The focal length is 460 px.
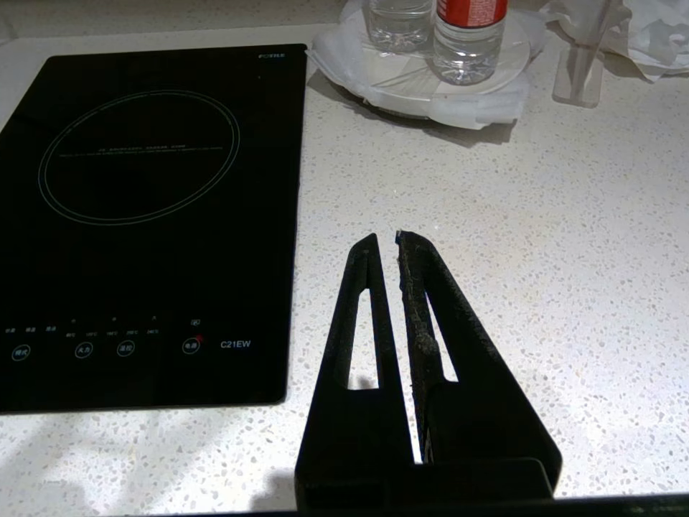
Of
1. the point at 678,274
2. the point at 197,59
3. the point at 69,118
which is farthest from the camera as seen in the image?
the point at 197,59

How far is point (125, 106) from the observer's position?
50.1 cm

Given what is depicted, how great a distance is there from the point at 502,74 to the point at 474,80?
0.030m

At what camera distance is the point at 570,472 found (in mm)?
274

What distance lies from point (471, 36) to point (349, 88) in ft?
0.404

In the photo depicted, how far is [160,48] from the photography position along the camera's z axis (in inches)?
22.25

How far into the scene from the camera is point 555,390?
11.95 inches

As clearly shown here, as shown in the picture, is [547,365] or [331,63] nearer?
[547,365]

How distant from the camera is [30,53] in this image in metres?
0.578

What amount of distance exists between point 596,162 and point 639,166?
39 mm

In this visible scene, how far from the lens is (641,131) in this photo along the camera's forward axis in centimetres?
44.5

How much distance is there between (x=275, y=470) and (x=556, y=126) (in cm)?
40.3

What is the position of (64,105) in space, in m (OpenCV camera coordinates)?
(-0.301, -0.165, 0.509)

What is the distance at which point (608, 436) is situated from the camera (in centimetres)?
28.5

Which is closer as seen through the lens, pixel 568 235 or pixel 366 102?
pixel 568 235

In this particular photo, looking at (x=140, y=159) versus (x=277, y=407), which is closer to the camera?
(x=277, y=407)

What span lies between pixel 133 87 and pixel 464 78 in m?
0.358

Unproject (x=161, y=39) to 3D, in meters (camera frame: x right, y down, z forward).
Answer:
(-0.224, -0.268, 0.577)

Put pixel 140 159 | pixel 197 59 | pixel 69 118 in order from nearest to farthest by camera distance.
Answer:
pixel 140 159
pixel 69 118
pixel 197 59

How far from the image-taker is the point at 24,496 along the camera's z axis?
28.7 cm

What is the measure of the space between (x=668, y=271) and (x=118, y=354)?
418 mm

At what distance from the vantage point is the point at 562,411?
0.296 meters

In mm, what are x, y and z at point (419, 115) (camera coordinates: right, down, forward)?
(72, -136, 441)
